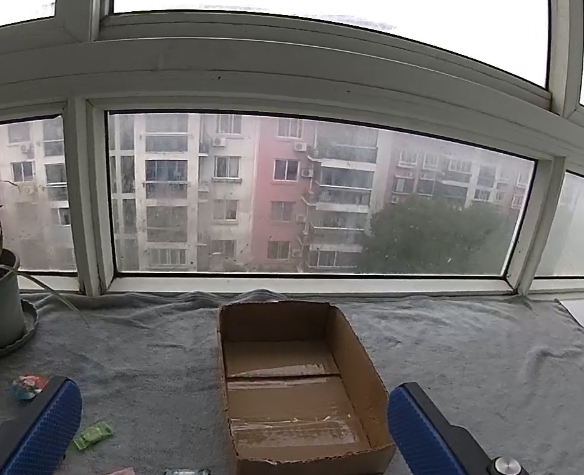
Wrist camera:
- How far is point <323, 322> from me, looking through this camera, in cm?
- 55.6 centimetres, roughly.
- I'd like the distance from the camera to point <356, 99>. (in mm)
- 532 millimetres from the camera.
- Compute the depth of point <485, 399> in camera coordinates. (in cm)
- Somewhere near 47.2 centimetres.
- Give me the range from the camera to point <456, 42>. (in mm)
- It's roughly 603 millimetres from the lens.
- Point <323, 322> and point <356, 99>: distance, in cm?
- Roughly 32.8 centimetres.
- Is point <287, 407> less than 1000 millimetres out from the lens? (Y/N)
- Y
